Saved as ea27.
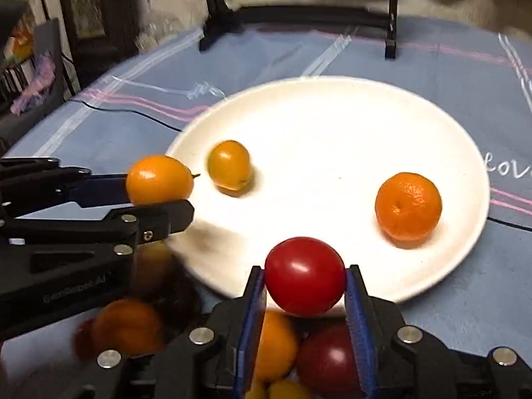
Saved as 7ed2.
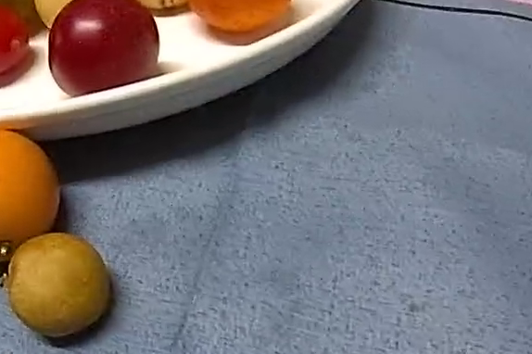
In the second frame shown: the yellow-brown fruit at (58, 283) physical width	2.6 centimeters.
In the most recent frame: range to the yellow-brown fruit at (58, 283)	13.6 centimeters.
